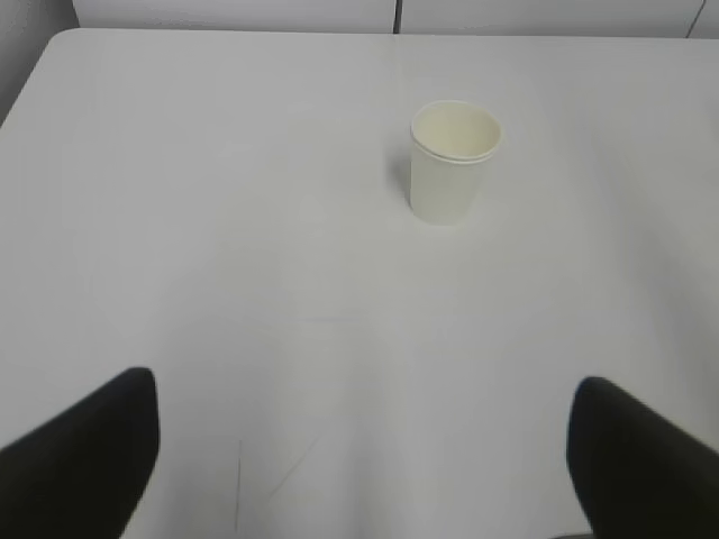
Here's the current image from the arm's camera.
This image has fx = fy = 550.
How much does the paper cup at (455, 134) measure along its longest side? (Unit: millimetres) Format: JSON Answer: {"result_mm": 99}
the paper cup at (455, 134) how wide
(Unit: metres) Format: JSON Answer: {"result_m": 0.055}
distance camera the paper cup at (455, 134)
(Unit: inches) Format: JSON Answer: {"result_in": 18.0}
